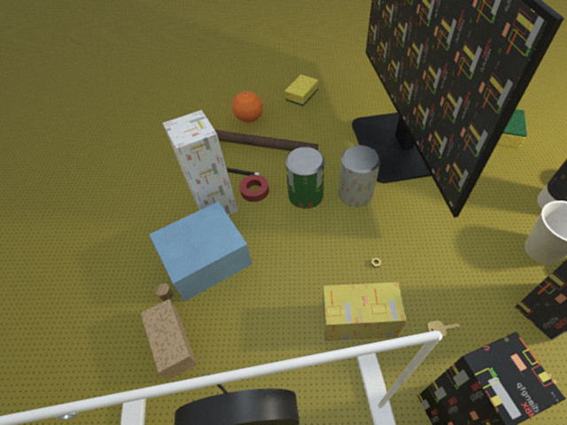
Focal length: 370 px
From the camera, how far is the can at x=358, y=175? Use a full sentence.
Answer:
The range from the camera to the can at x=358, y=175 is 67.0 cm.
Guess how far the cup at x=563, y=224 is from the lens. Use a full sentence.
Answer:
The cup at x=563, y=224 appears at a camera distance of 63.3 cm.
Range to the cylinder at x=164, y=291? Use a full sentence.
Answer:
The range from the camera to the cylinder at x=164, y=291 is 63.9 cm.
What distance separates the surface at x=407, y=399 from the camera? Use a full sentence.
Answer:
The range from the camera to the surface at x=407, y=399 is 52.9 cm.
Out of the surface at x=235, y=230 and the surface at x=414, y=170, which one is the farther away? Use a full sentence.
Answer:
Between the surface at x=235, y=230 and the surface at x=414, y=170, the object deeper in the scene is the surface at x=414, y=170.
